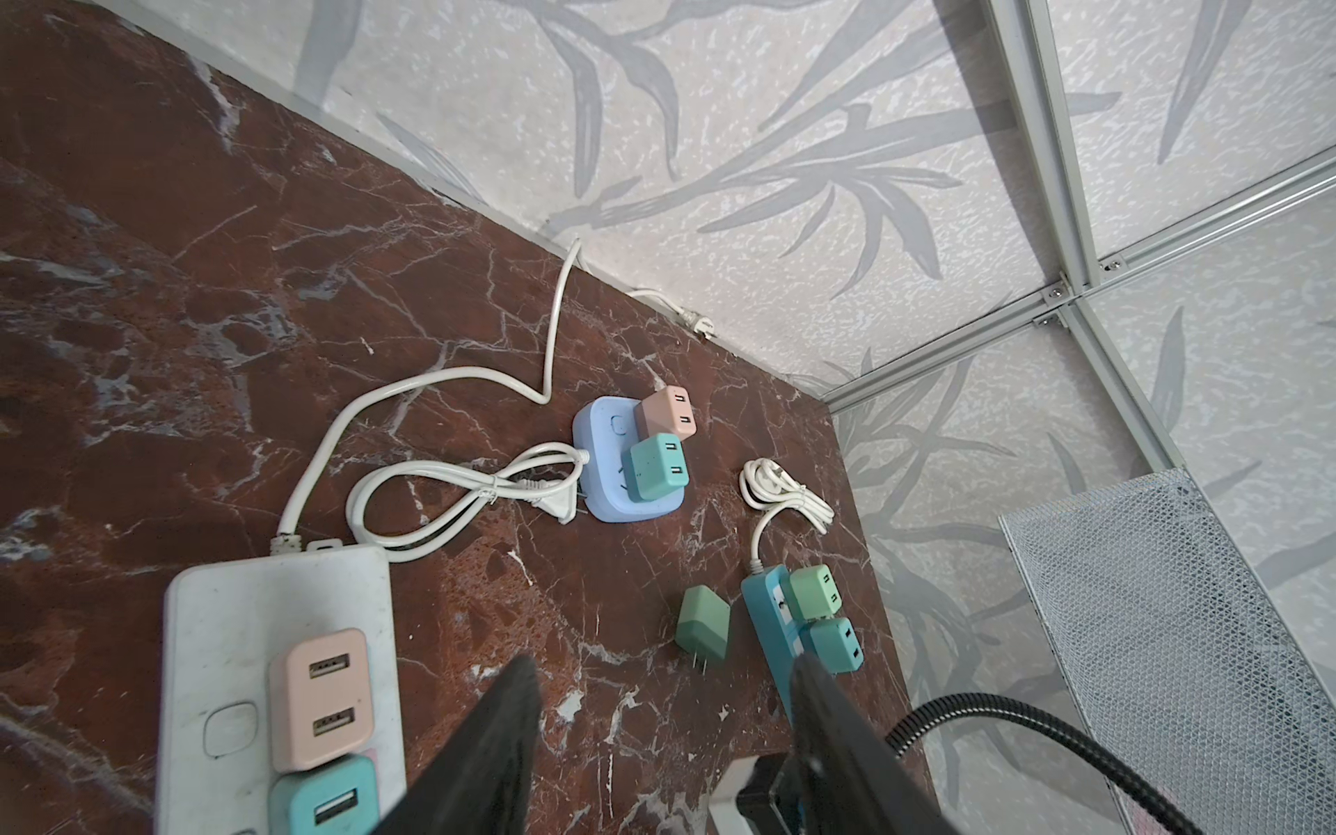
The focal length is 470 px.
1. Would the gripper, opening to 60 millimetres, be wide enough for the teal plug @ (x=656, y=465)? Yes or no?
yes
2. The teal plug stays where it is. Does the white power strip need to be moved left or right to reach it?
right
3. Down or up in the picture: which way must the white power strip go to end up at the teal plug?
up
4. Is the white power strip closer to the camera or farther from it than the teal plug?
closer
